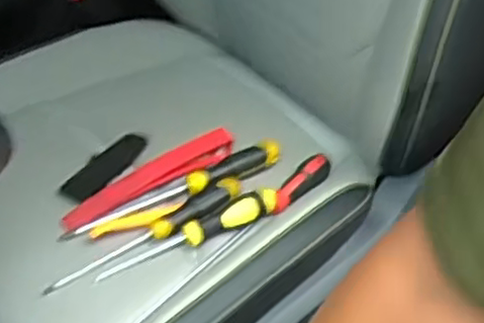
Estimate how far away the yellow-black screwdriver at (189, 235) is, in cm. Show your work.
Opposite edges: (96, 281), (276, 191)
Actual size across the view ≈ 22.4 cm
Apparent size = sqrt((276 - 96)^2 + (281 - 191)^2) = 201 px
Focal length ≈ 680 px
Depth = focal length * actual size / apparent size = 680 * 22.4 / 201 = 75.8 cm
